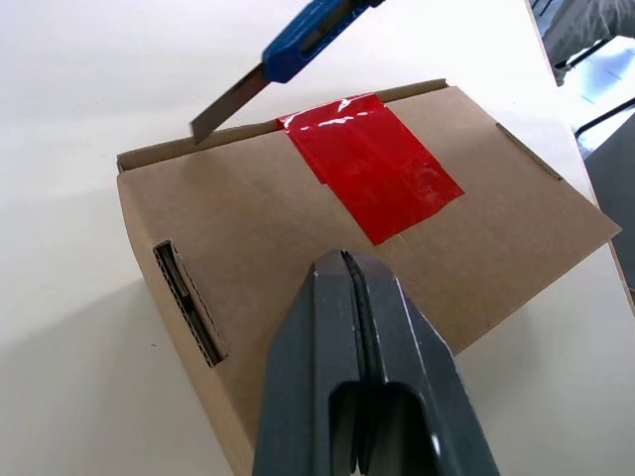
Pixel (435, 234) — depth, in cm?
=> 12.5 cm
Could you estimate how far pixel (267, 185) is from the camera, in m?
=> 0.120 m
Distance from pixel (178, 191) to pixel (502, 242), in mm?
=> 104 mm
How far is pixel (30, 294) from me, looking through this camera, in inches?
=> 6.0 in
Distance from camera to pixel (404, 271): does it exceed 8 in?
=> No
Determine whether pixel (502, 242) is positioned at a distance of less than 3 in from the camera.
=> No
